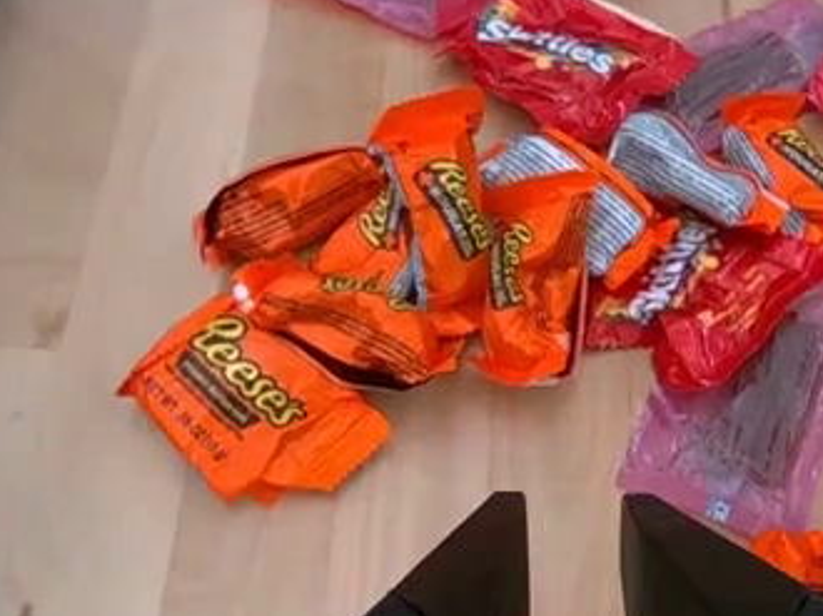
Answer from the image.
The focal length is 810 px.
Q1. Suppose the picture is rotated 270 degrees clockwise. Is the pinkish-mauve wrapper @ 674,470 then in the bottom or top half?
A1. Top.

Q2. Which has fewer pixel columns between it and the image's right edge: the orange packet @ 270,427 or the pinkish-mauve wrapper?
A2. The pinkish-mauve wrapper.

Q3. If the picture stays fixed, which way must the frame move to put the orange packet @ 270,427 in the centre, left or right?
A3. Left.

